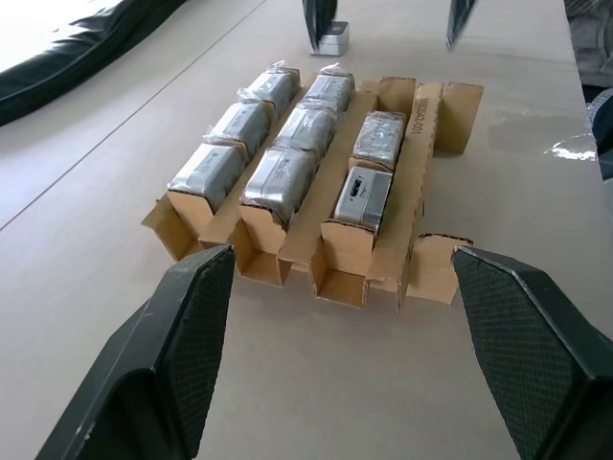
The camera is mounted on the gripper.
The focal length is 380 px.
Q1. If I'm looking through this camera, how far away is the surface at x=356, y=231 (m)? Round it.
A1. 0.18 m

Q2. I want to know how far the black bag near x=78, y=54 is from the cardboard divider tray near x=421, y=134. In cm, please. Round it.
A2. 38 cm

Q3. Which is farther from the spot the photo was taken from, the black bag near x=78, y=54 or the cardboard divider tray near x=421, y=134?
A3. the black bag

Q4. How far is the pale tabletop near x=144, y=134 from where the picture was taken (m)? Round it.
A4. 0.33 m

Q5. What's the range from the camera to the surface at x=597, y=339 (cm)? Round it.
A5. 6 cm

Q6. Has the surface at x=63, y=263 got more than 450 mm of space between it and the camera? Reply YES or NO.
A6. NO

